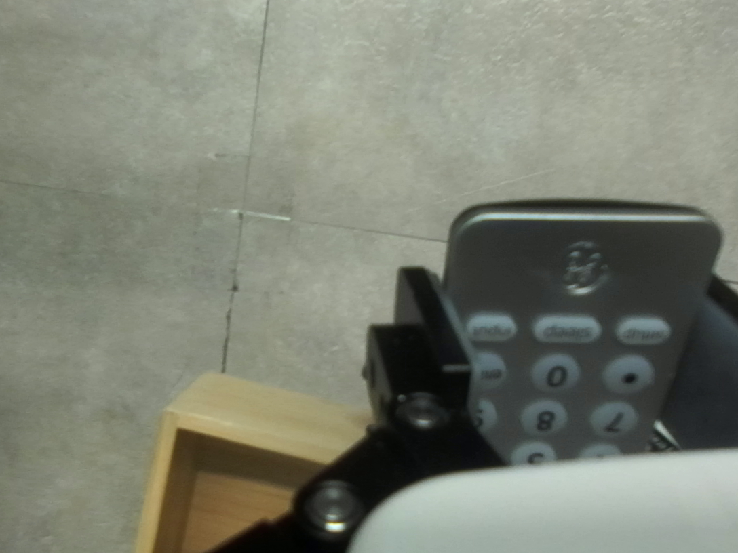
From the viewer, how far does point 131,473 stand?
395 mm

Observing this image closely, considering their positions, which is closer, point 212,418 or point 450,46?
point 212,418

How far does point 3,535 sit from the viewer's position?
0.40 metres

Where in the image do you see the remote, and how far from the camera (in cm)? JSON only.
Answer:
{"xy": [578, 275], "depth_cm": 14.3}

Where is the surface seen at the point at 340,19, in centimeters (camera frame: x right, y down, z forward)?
(-1.5, -12.7, 37.1)

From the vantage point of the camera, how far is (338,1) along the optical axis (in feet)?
1.21

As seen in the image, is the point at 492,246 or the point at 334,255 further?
the point at 334,255

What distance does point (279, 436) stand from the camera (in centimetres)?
24.2

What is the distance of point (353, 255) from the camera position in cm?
38.3

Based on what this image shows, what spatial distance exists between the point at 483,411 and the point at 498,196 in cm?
23.7

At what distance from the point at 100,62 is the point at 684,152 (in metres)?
0.30

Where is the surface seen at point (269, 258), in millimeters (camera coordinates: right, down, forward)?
(-53, -9, 383)

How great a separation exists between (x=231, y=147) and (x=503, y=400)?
260mm

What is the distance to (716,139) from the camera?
37.7cm

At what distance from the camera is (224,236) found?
382 millimetres

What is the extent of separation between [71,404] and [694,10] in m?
0.38

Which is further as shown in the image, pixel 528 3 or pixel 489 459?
pixel 528 3

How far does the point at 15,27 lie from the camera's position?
37.0cm

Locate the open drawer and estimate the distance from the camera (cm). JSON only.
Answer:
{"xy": [251, 413], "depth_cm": 26.1}
